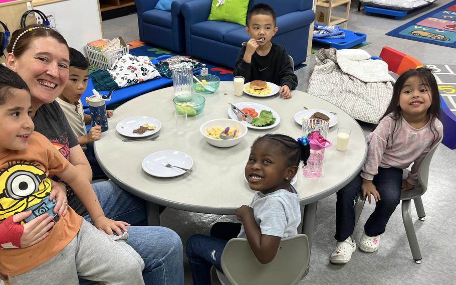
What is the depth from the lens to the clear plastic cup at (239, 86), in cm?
242.0
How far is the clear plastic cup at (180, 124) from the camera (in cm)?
201.5
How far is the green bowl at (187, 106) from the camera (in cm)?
219.9
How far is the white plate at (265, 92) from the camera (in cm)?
251.0
